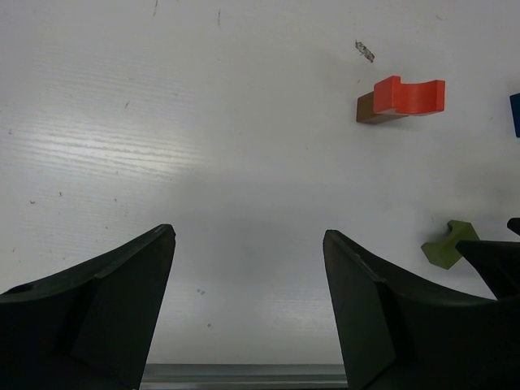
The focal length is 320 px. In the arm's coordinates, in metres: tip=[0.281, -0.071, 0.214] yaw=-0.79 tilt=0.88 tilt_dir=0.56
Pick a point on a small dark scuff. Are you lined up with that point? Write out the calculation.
Small dark scuff: pixel (360, 45)
Where the gripper would land if lowered straight down: (207, 208)
Gap right in the image ≈ 0.178 m
Gap up in the image ≈ 0.192 m
Image right, in the arm's axes = (cos(yaw), sin(yaw)) = (cos(-0.79), sin(-0.79)) = (0.704, -0.710)
Image up, in the arm's axes = (-sin(yaw), cos(yaw)) = (0.710, 0.704)
Move = gap right × image right + gap up × image up = 0.178 × (0.704, -0.710) + 0.192 × (0.710, 0.704) = (0.262, 0.009) m
Goal = tip + move = (0.281, -0.071) + (0.262, 0.009) = (0.543, -0.062) m
Distance to move = √(0.262² + 0.009²) = 0.262 m
Lined up (within 0.02 m)? 0.262 ≥ 0.02, so no
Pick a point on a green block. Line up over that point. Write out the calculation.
Green block: pixel (441, 252)
Where the gripper would land if lowered straight down: (207, 208)
Gap right in the image ≈ 0.283 m
Gap up in the image ≈ -0.055 m
Image right, in the arm's axes = (cos(yaw), sin(yaw)) = (cos(-0.79), sin(-0.79)) = (0.704, -0.710)
Image up, in the arm's axes = (-sin(yaw), cos(yaw)) = (0.710, 0.704)
Move = gap right × image right + gap up × image up = 0.283 × (0.704, -0.710) + (-0.055) × (0.710, 0.704) = (0.160, -0.240) m
Goal = tip + move = (0.281, -0.071) + (0.160, -0.240) = (0.441, -0.311) m
Distance to move = √(0.160² + (-0.240)²) = 0.288 m
Lined up before the move (within 0.02 m)? 0.288 ≥ 0.02, so no
